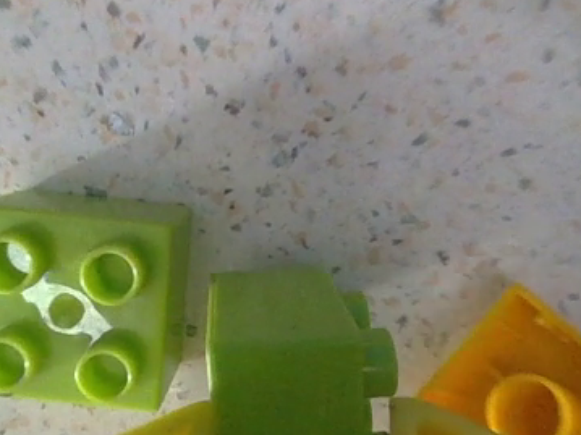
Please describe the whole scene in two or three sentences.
Several plastic toy bricks lie along the lower part of the view, with a green studded brick at the left, another green piece near the centre and an orange-yellow piece at the right. Some yellowish parts are also partly visible at the bottom edge. The upper part of the view is an empty, pale speckled surface with soft shadows across it.
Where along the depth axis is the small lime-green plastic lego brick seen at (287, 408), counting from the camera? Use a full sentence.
The camera sees the small lime-green plastic lego brick seen at (287, 408) at a depth of 8.0 cm.
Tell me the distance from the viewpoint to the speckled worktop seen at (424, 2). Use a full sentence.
From the lens, the speckled worktop seen at (424, 2) is about 11.0 cm away.
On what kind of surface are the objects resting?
They are resting on a pale surface with multicoloured speckles.
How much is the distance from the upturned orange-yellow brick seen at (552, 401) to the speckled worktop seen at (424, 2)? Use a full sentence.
From the upturned orange-yellow brick seen at (552, 401) to the speckled worktop seen at (424, 2) it is 7.1 cm.
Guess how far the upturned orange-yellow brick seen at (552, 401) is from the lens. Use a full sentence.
The upturned orange-yellow brick seen at (552, 401) is at a depth of 10.3 cm.
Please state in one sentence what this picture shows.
The picture shows green and orange-yellow plastic toy building bricks on a pale speckled surface.
